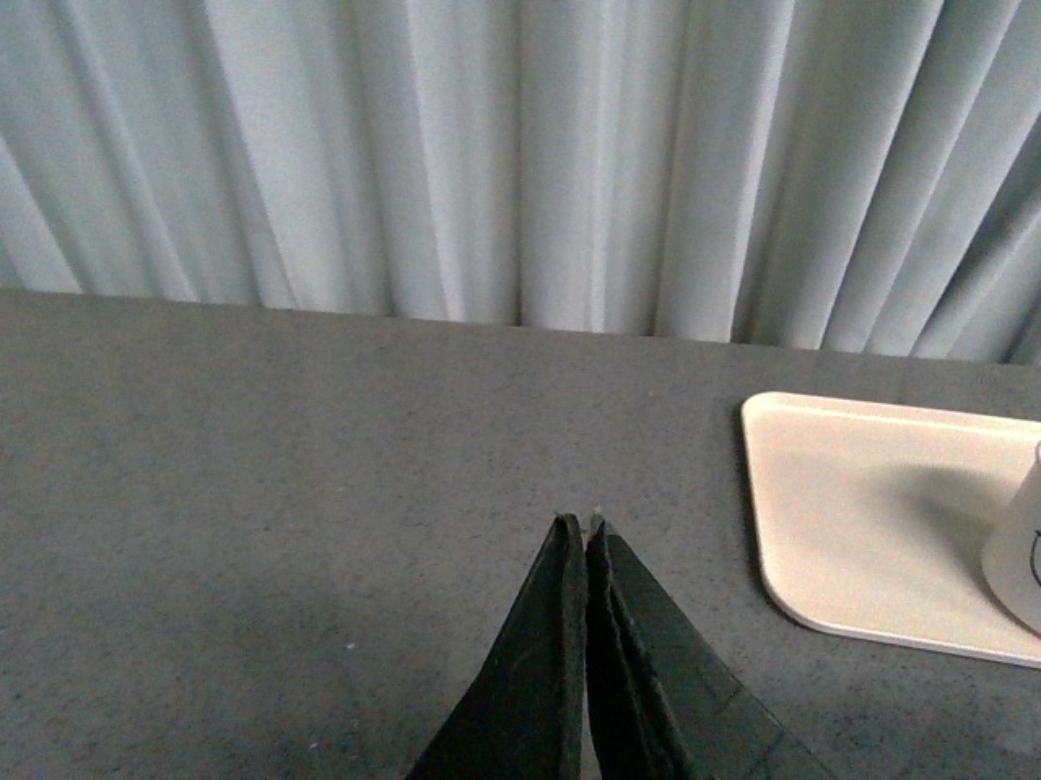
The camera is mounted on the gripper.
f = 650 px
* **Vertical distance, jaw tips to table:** 21.3 cm
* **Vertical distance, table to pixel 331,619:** 0.0 cm
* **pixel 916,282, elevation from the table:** 8.1 cm
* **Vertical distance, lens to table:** 28.5 cm
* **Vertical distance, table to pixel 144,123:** 18.6 cm
